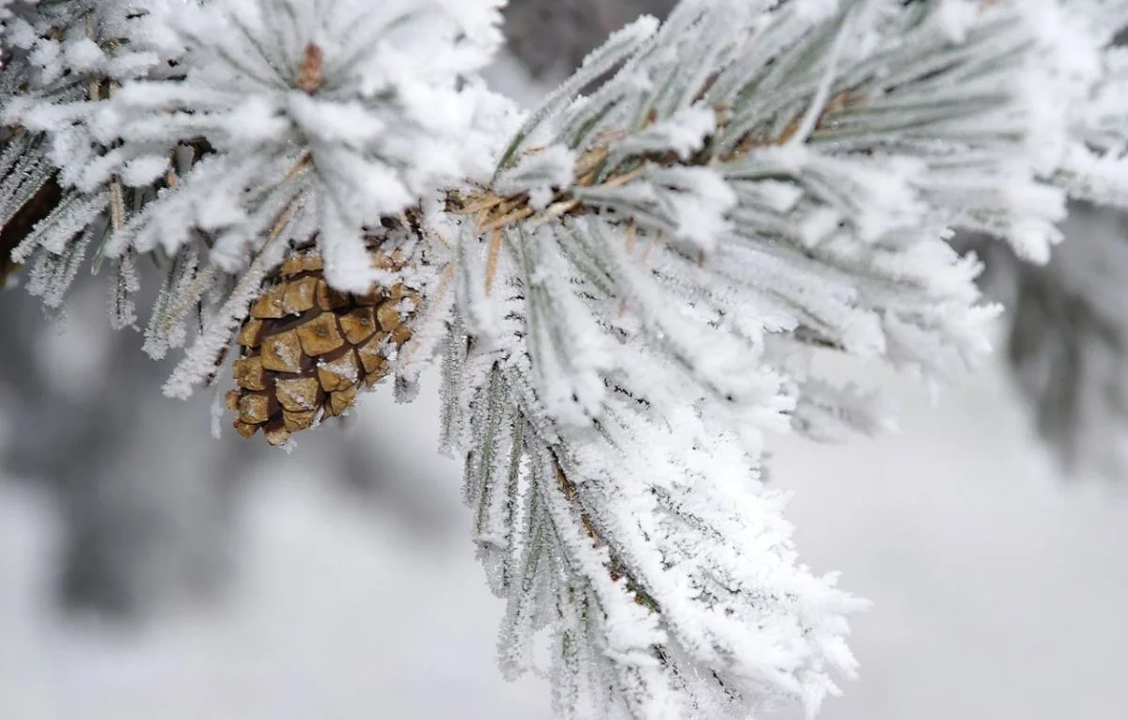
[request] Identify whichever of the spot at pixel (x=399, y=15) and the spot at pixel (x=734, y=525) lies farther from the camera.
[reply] spot at pixel (x=734, y=525)
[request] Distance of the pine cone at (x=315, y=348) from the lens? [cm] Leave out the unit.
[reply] 25.0
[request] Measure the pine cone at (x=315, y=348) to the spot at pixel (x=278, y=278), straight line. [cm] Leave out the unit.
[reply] 1.8
